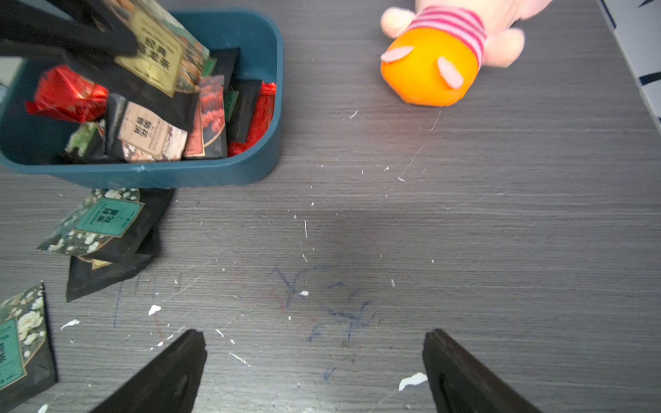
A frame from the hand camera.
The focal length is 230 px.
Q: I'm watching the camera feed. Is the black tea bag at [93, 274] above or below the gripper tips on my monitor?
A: above
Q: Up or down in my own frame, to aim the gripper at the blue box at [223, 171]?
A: up
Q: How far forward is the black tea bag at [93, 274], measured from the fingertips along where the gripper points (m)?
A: 0.090 metres
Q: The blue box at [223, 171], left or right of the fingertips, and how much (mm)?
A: left 81 millimetres
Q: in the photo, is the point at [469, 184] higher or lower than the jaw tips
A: higher
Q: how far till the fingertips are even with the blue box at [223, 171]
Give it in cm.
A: 11.9 centimetres
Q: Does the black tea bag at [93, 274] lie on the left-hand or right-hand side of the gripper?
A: left
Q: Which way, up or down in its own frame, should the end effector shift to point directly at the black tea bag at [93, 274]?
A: down
